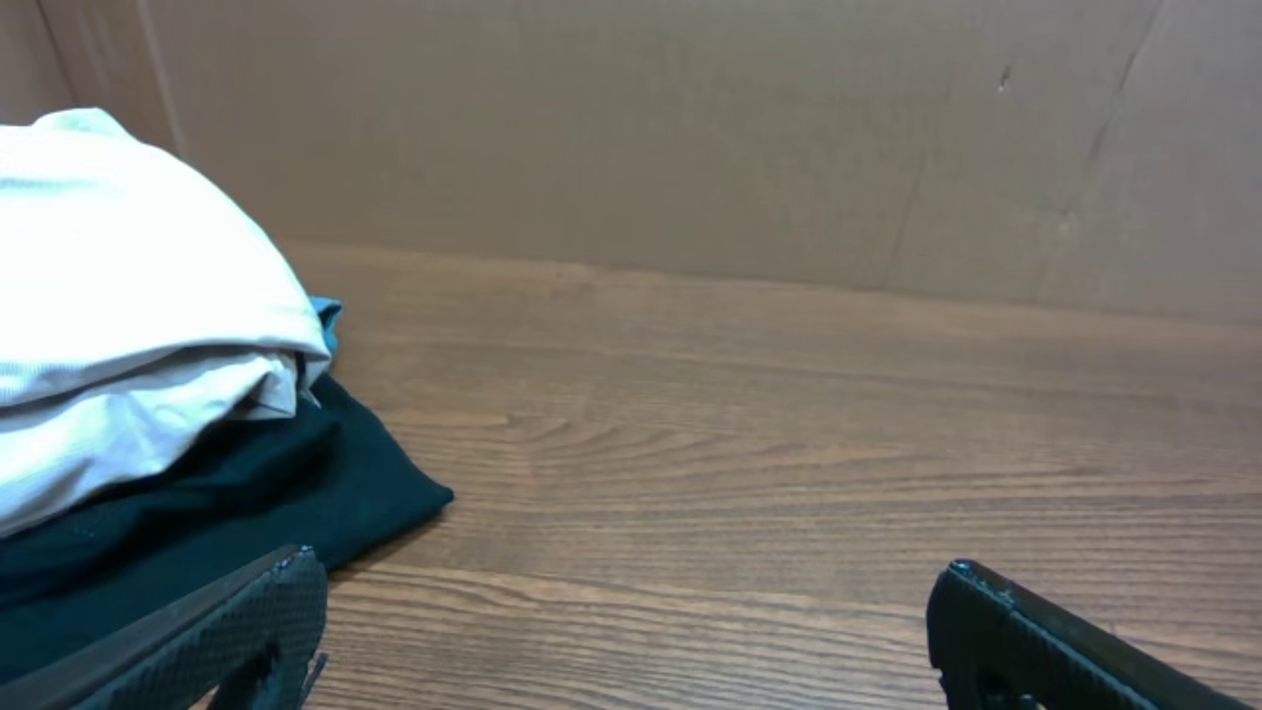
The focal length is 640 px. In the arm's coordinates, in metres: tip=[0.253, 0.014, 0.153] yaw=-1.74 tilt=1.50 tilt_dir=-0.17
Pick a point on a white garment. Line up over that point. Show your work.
White garment: at (160, 324)
Spot straight below the gripper: below the image
Offset right in the image ~ -0.175 m
Offset up in the image ~ 0.148 m
Image right, in the arm's axes = (cos(yaw), sin(yaw)) = (cos(-1.74), sin(-1.74)) = (-0.168, -0.986)
Image up, in the arm's axes = (-sin(yaw), cos(yaw)) = (0.986, -0.168)
Move = offset right * image right + offset up * image up = -0.175 * (-0.168, -0.986) + 0.148 * (0.986, -0.168) = (0.175, 0.148) m
New position = tip + move = (0.253, 0.014) + (0.175, 0.148) = (0.428, 0.162) m
Distance to move = sqrt(0.175**2 + 0.148**2) = 0.229 m
Lined up before the move (within 0.02 m)? 0.229 >= 0.02, so no
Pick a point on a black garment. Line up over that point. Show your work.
Black garment: at (308, 480)
Spot straight below the gripper: below the image
Offset right in the image ~ -0.138 m
Offset up in the image ~ 0.158 m
Image right, in the arm's axes = (cos(yaw), sin(yaw)) = (cos(-1.74), sin(-1.74)) = (-0.168, -0.986)
Image up, in the arm's axes = (-sin(yaw), cos(yaw)) = (0.986, -0.168)
Move = offset right * image right + offset up * image up = -0.138 * (-0.168, -0.986) + 0.158 * (0.986, -0.168) = (0.179, 0.110) m
New position = tip + move = (0.253, 0.014) + (0.179, 0.110) = (0.432, 0.124) m
Distance to move = sqrt(0.179**2 + 0.110**2) = 0.210 m
Lined up before the move (within 0.02 m)? 0.210 >= 0.02, so no
